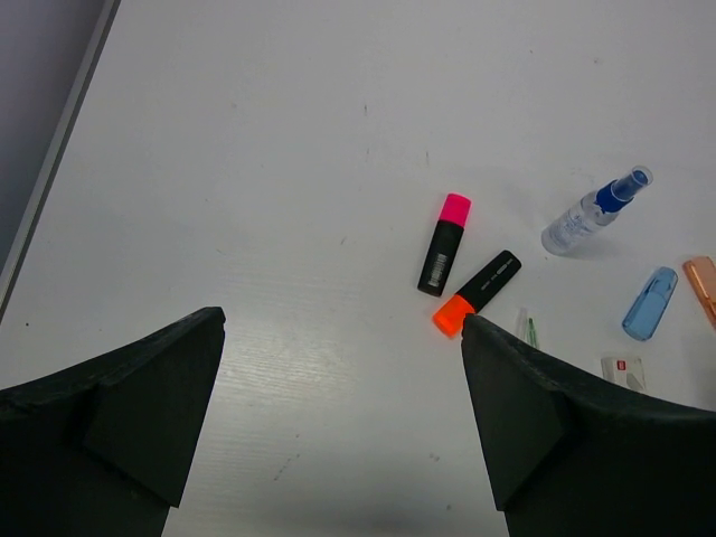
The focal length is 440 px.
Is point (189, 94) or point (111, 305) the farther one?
point (189, 94)

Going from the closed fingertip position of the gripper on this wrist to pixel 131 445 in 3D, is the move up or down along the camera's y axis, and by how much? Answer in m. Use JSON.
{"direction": "down", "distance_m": 0.020}

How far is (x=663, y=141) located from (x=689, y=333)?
0.735 ft

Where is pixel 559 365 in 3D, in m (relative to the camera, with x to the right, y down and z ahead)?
(0.044, 0.020, 0.096)

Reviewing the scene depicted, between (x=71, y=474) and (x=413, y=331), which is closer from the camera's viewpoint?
(x=71, y=474)

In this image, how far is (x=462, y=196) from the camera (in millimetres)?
454

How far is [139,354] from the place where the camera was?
0.101 metres

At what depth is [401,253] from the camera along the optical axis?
0.428 metres

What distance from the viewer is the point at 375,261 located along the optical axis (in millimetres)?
423

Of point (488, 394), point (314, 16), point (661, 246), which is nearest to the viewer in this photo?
point (488, 394)

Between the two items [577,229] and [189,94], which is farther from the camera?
[189,94]

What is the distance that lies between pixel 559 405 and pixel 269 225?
377 mm

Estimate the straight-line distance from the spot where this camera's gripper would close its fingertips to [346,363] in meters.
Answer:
0.250

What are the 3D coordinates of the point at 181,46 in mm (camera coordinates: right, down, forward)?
(-197, -252, 486)

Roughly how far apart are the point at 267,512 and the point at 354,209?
27.9 cm

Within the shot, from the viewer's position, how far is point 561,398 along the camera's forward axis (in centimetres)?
7.7

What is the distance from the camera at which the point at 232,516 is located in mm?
346

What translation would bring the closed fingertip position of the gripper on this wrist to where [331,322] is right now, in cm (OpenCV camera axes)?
(-1.8, 2.9, 25.2)

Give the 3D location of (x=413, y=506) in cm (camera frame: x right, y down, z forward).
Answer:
(4.6, 19.2, 35.9)

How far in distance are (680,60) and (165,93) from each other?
0.615 metres

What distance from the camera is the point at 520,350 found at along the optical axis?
0.105m

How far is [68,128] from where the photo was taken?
449 millimetres

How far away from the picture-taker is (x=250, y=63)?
486 mm

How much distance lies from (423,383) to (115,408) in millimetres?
331

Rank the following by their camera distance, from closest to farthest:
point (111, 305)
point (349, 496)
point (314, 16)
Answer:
point (349, 496)
point (111, 305)
point (314, 16)

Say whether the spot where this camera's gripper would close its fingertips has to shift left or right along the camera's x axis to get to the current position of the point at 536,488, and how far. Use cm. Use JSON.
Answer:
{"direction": "right", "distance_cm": 4.1}

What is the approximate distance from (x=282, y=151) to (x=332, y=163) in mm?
53
